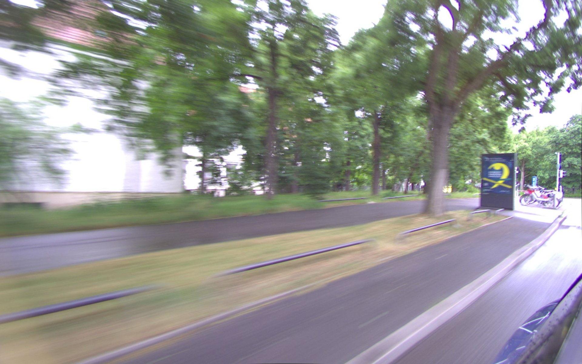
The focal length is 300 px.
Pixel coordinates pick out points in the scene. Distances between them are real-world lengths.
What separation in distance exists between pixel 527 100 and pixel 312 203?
11290 mm

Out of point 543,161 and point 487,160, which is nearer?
point 487,160

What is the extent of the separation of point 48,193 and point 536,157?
75.7 meters

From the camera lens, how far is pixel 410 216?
28.6 ft

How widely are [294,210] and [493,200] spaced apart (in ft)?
33.9

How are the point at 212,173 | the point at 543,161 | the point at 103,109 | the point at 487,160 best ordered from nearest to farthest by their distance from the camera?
the point at 103,109 → the point at 487,160 → the point at 212,173 → the point at 543,161

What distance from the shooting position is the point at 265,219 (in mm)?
8658

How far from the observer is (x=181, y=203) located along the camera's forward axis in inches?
353

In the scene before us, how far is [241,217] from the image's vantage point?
9.01 m

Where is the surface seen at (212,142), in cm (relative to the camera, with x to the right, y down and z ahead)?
(-348, -162, 1398)

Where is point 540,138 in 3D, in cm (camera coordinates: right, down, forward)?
(4671, -718, 5552)

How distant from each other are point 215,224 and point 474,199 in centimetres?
1750

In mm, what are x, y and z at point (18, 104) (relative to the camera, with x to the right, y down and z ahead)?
(-12392, -3273, 13881)

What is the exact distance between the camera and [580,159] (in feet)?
164

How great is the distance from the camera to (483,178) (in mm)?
14780

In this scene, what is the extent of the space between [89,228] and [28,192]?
45.5 ft

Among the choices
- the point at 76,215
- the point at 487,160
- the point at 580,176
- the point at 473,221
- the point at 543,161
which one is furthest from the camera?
the point at 543,161

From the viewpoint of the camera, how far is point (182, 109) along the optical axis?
10.7 metres

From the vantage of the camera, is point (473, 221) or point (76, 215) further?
point (473, 221)

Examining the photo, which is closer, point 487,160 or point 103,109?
point 103,109

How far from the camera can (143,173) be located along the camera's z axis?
66.0 feet

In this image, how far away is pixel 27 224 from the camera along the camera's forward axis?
21.7 ft

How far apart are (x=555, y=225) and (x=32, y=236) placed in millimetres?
14411
